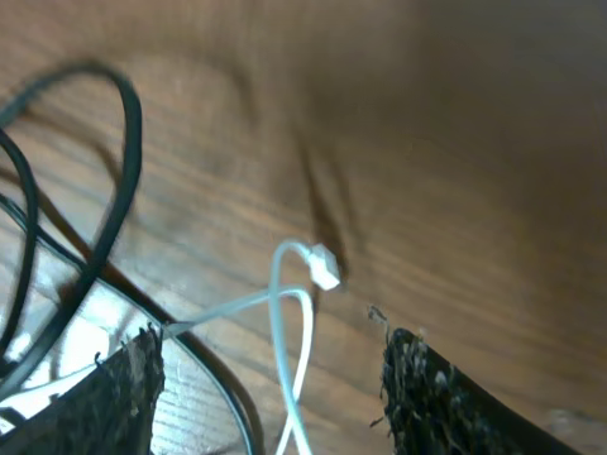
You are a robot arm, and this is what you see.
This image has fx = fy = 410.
The straight-line distance between the gripper tips and the plug seen at <323, 263> is 9.8 centimetres.
